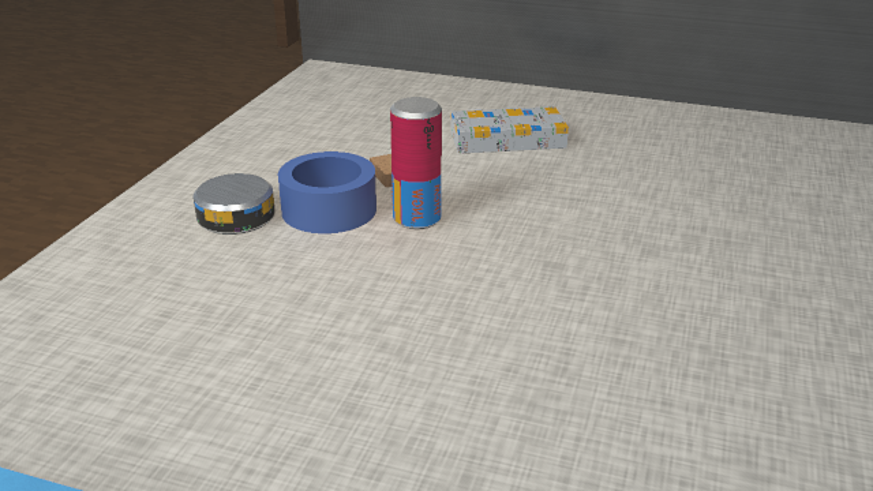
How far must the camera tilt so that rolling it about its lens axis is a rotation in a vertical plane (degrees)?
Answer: 31
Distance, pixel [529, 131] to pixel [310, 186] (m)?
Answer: 0.294
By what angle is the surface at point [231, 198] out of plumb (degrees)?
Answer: 89
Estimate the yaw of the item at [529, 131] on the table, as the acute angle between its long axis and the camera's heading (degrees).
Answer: 83
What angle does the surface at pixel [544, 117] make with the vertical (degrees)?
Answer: 90
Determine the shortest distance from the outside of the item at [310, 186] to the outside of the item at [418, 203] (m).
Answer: 0.022
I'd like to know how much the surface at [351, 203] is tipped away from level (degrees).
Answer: 90
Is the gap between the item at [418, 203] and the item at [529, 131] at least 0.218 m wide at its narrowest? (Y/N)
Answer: N.
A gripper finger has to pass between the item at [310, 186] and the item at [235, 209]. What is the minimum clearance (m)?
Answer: 0.007
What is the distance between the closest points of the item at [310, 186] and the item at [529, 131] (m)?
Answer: 0.158
